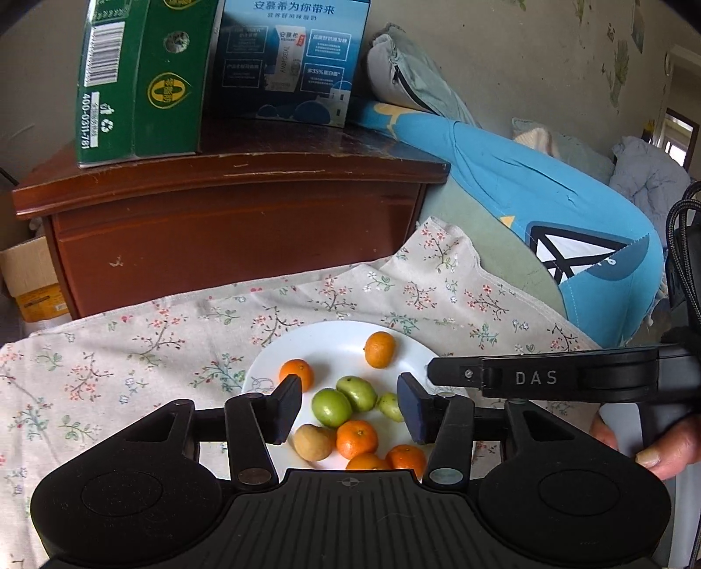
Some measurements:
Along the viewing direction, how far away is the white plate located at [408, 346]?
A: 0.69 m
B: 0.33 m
B

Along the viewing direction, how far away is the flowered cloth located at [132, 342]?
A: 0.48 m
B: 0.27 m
B

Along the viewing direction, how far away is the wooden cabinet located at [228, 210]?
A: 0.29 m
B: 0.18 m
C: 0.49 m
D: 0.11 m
A

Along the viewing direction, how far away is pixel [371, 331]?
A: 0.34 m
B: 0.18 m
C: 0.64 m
A

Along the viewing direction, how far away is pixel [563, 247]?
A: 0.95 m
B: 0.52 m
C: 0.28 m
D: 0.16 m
C

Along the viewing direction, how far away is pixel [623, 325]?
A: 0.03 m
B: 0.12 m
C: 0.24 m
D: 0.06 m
C

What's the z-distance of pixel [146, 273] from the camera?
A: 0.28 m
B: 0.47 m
A

